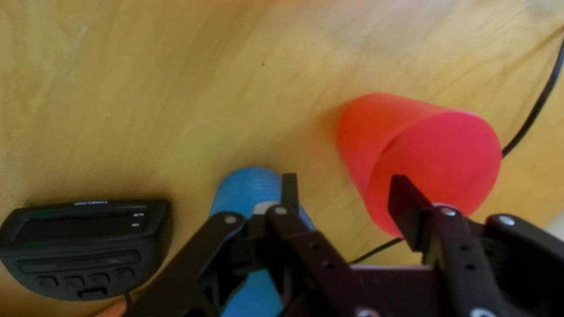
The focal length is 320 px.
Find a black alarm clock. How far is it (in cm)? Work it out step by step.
Location: (85, 249)
Edges: (84, 202), (87, 300)
Size in pixels = √((87 - 84)² + (300 - 202)²) = 98 px
Actual size ≈ 6.7 cm
Depth = focal length × actual size / size in pixels = 320 × 6.7 / 98 = 21.9 cm
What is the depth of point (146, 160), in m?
0.229
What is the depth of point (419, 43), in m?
0.225
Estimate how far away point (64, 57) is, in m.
0.192
